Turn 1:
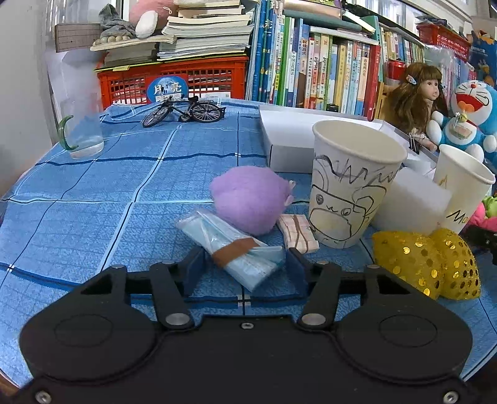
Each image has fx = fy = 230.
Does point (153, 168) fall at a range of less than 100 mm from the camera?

no

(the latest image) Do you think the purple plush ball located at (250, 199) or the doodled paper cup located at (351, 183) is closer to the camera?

the doodled paper cup

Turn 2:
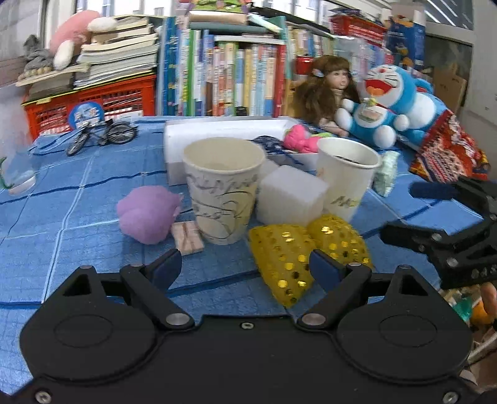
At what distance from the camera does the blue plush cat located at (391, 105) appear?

463 mm

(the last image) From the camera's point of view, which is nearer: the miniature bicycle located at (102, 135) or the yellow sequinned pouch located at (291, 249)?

the yellow sequinned pouch

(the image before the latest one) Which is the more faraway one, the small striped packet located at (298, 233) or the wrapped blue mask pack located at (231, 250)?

the small striped packet

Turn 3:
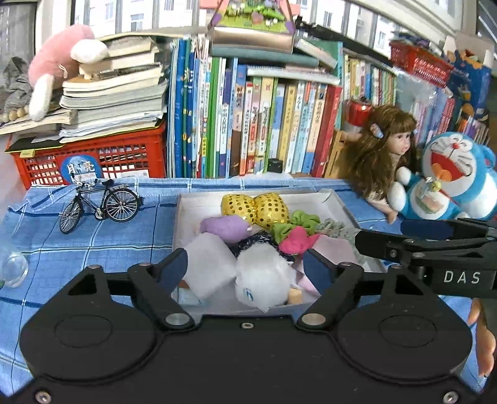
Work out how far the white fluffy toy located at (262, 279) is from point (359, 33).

835 mm

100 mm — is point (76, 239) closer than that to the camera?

no

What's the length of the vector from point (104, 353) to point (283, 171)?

554 mm

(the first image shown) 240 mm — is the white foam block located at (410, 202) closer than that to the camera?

yes

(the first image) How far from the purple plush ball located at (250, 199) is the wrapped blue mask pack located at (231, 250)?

56 mm

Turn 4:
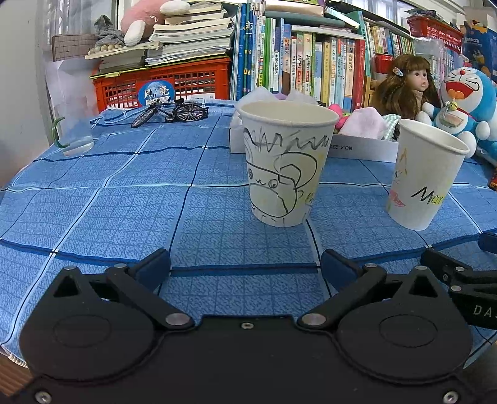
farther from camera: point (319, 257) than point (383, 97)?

no

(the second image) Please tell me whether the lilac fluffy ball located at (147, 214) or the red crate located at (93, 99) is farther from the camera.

the red crate

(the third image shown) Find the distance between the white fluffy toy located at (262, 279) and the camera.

239 mm

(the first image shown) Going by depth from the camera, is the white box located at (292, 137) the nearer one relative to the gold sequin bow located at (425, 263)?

no

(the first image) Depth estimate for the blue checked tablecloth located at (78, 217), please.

191 mm

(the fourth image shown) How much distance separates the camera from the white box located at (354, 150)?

298 mm

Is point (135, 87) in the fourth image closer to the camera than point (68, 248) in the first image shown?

no

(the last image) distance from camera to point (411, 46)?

485 mm

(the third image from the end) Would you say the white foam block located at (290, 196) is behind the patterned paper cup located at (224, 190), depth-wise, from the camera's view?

yes

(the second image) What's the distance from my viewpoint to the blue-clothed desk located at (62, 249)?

192 mm

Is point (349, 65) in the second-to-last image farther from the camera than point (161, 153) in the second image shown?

yes

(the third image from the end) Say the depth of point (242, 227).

232 mm

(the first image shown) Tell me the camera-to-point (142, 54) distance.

442 mm

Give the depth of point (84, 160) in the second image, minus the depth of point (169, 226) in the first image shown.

173 mm

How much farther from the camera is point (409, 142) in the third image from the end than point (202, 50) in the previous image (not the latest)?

181 mm

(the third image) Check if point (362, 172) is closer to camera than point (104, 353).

no

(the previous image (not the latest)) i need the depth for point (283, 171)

571 mm

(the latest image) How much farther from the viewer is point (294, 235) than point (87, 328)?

132 mm

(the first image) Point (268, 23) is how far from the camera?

428 mm

